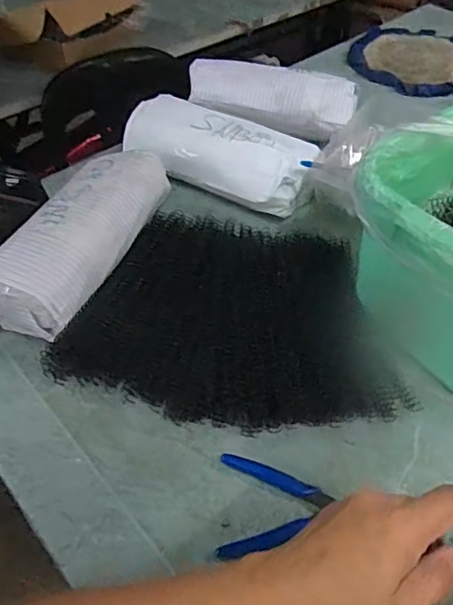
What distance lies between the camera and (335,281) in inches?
24.09

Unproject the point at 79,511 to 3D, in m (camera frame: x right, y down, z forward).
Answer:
(-0.129, 0.184, 0.482)

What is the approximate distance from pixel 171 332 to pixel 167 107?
0.37 meters

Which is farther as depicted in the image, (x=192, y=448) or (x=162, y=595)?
(x=192, y=448)

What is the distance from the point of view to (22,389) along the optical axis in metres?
0.56

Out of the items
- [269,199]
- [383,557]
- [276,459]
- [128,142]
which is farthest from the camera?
[128,142]

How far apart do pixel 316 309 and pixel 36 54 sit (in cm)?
113.0

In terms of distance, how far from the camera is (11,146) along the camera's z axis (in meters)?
1.52

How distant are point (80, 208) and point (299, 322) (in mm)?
288

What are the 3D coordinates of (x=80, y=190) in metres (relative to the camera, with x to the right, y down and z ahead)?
(-0.175, -0.135, 0.652)

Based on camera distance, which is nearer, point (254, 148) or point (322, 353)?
point (322, 353)

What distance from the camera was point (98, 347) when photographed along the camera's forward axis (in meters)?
0.58

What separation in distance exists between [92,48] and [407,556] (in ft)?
4.86

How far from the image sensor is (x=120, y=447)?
52.2 cm

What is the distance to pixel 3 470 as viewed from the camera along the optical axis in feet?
1.71

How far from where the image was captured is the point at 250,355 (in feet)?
1.85

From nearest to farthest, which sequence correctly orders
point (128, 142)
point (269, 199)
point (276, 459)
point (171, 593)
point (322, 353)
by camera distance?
point (171, 593), point (276, 459), point (322, 353), point (269, 199), point (128, 142)

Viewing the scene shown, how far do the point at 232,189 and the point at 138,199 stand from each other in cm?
13.4

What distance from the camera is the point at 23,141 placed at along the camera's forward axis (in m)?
1.53

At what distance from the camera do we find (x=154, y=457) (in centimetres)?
51.2

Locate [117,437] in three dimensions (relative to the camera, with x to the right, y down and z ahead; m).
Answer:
(-0.105, 0.130, 0.528)

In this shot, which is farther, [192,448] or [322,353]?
[322,353]

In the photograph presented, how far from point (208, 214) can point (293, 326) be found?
7.65 inches
